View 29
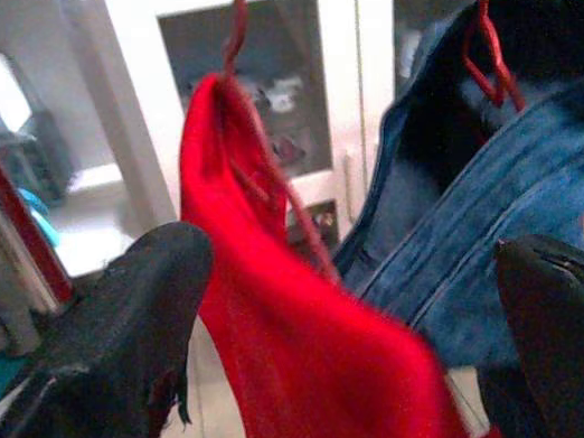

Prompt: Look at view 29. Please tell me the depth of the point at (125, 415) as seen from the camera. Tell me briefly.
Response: Maybe 64 millimeters.

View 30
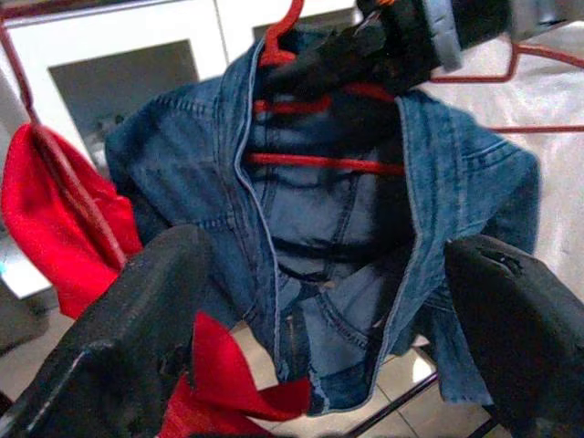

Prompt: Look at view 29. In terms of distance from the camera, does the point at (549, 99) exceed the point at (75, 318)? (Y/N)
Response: Y.

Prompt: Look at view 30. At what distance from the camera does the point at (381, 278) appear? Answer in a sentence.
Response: It's roughly 289 millimeters from the lens.

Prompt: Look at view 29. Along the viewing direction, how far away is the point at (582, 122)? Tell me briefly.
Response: 197 millimeters from the camera.

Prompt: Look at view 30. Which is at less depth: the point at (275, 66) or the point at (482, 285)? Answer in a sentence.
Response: Pretty sure it's the point at (482, 285).

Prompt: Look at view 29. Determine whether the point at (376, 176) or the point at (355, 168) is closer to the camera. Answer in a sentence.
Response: The nearer one is the point at (376, 176).

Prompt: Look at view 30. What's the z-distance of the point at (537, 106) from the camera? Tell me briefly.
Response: 436 millimeters.

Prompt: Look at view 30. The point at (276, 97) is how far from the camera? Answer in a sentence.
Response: I'd say 264 millimeters.

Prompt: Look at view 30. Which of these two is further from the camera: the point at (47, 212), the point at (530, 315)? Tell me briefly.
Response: The point at (47, 212).

